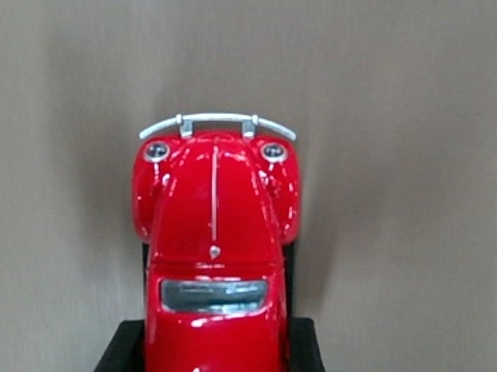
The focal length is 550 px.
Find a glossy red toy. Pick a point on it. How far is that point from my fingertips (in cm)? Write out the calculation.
Where the fingertips would meet: at (217, 349), depth: about 16.4 cm
Glossy red toy: at (214, 187), depth: about 13.3 cm
Forward = object depth - fingertip depth = 13.3 - 16.4 = -3.1 cm
Right of the fingertips: about 0.1 cm
Down from the fingertips: about -5.2 cm
Straight-line distance = sqrt(forward^2 + right^2 + down^2) = sqrt((-3.1)^2 + 0.1^2 + (-5.2)^2) = 6.1 cm
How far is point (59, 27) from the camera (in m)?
0.152
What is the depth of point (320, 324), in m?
0.169
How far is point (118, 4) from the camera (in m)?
0.152
